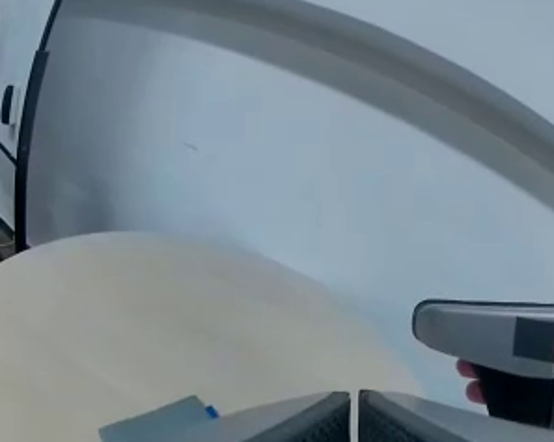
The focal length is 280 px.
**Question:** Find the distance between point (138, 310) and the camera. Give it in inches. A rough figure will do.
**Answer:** It's about 25 inches away.

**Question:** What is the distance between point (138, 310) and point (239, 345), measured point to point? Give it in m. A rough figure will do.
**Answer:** roughly 0.25 meters

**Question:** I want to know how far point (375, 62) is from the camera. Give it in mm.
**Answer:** Roughly 855 millimeters from the viewpoint.

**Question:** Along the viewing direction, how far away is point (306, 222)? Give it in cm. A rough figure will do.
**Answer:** Somewhere near 104 centimeters.

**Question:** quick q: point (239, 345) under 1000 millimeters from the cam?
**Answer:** yes

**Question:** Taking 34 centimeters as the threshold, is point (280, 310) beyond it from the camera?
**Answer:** yes

